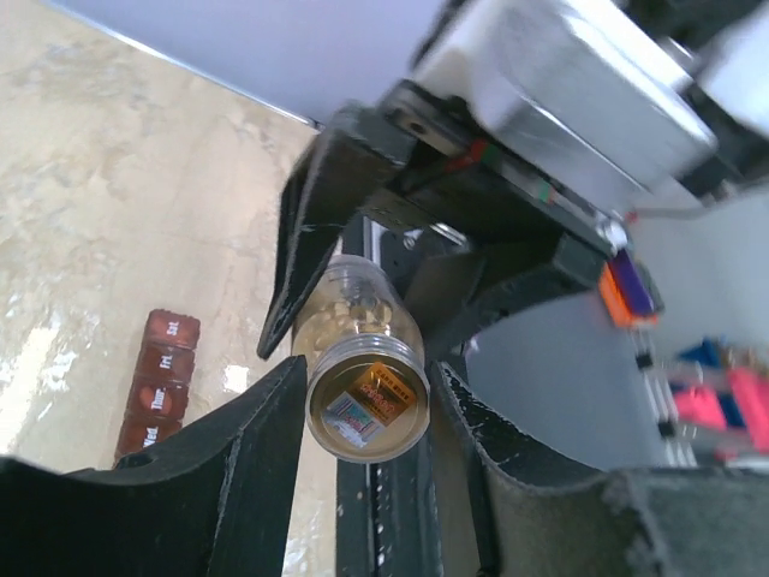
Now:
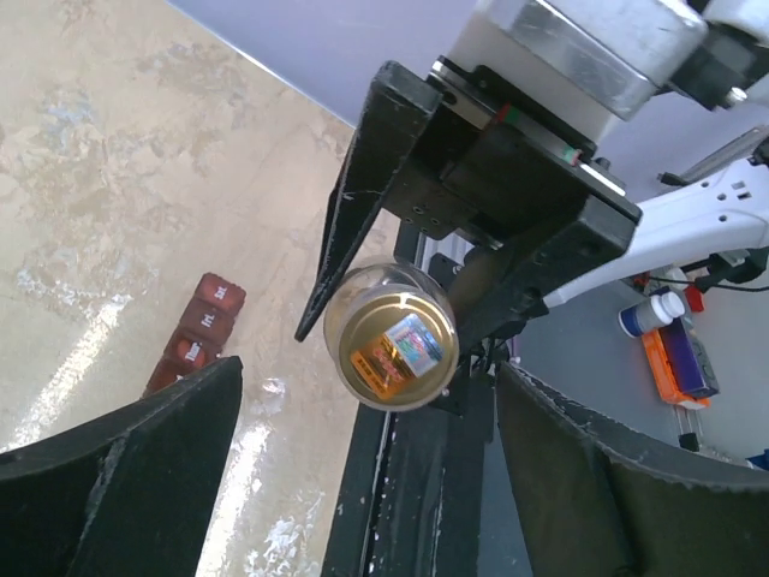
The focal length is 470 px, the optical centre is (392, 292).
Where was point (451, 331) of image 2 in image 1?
moved
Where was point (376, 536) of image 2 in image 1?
[380, 528]
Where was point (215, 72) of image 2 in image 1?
[107, 73]
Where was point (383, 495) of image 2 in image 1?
[379, 488]
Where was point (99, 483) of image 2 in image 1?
on the gripper
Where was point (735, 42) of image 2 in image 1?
moved
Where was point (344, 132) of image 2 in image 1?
[265, 116]
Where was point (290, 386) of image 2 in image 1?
hidden
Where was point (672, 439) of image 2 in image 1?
[629, 360]
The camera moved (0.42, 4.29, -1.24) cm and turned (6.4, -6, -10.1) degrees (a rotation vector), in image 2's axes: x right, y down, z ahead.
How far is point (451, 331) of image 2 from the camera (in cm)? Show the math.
In image 1: it moved, so can't triangulate
Estimated depth ≈ 15.0 cm
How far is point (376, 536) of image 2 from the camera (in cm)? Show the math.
In image 1: (380, 528)
Lens distortion: small
Corrected for the turn = (380, 528) rotated by (-6.4, 6, 10.1) degrees = (381, 595)
Disparity in y = 595 - 536 = 59 px
Pixels from centre = 595 - 292 = 303 px
Depth = (focal length · move down - pixels from centre · move ahead) / disparity = (470 · 4.29 - 303 · (-1.24)) / 59 = (2016.3 - (-375.72)) / 59 = 2392.02 / 59 = 40.5 cm
